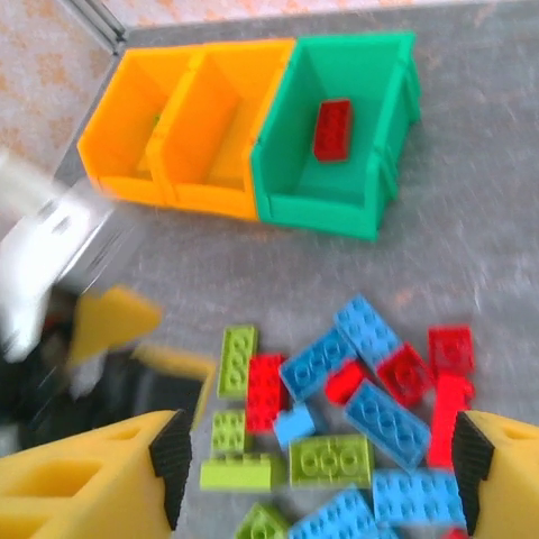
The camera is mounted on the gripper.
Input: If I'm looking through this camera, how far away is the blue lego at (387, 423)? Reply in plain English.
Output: The camera's distance to the blue lego at (387, 423) comes out to 0.329 m.
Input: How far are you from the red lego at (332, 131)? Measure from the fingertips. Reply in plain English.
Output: Distance from the claw tips to the red lego at (332, 131) is estimated at 0.390 m.
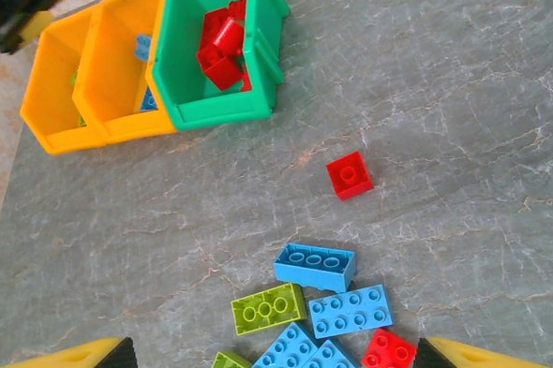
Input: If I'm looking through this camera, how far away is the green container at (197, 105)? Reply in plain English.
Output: The camera's distance to the green container at (197, 105) comes out to 0.391 m.
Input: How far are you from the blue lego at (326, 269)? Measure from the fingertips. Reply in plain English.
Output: Distance from the claw tips to the blue lego at (326, 269) is estimated at 0.216 m.
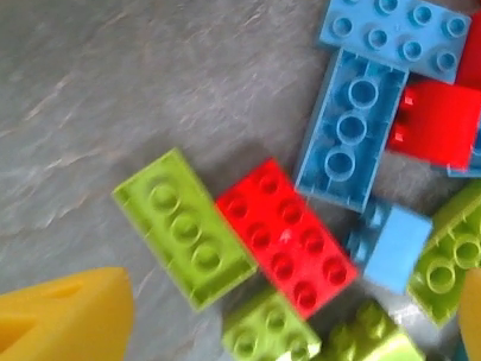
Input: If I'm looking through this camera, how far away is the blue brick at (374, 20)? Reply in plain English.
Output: The camera's distance to the blue brick at (374, 20) comes out to 0.204 m.
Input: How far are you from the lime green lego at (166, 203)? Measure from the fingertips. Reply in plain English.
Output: Distance from the claw tips to the lime green lego at (166, 203) is estimated at 0.122 m.
